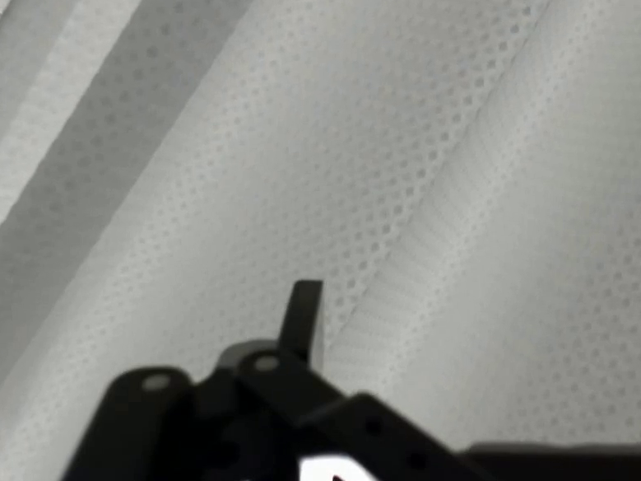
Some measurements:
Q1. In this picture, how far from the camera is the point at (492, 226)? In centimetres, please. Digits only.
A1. 34.0

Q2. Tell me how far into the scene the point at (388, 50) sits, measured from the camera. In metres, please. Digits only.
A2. 0.281

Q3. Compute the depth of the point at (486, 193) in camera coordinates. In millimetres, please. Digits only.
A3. 350

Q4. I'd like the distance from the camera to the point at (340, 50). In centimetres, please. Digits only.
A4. 29.8

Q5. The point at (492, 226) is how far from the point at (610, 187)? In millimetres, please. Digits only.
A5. 70

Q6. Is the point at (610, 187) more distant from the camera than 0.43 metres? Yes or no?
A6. No.

